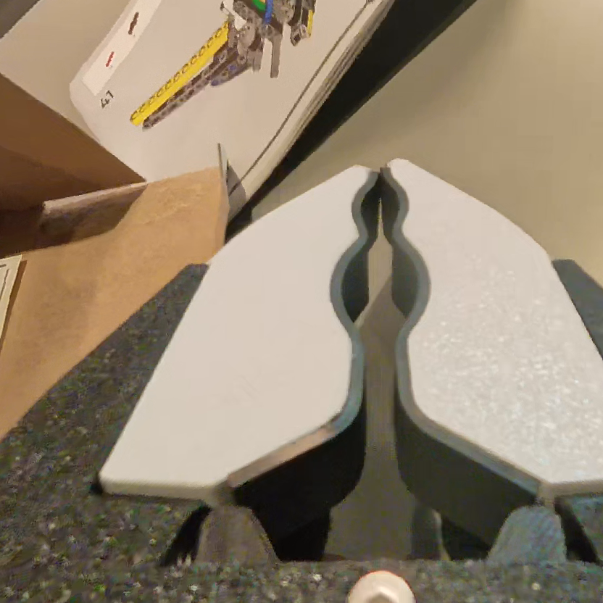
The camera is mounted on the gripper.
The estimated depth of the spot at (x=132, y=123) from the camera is 24.4 centimetres.
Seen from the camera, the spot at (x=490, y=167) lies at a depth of 16.9 centimetres.
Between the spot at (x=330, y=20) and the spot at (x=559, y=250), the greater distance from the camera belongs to the spot at (x=330, y=20).
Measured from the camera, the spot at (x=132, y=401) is 7.9 centimetres away.
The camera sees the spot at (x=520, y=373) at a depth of 7.5 centimetres.
